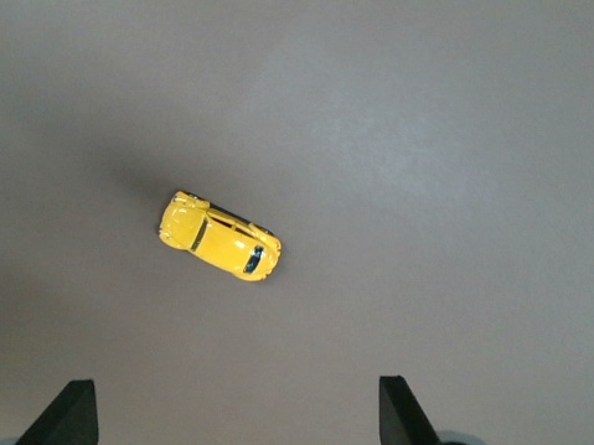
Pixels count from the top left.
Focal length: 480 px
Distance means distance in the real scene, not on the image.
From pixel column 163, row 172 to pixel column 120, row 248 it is 79 mm.
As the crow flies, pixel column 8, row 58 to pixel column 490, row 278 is 466 mm.
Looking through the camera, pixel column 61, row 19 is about 390 mm away.
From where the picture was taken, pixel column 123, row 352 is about 442 mm away.
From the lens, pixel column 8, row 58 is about 393 mm away.
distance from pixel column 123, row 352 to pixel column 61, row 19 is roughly 302 mm
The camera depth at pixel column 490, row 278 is 442 mm.
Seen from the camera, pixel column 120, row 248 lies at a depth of 426 mm.
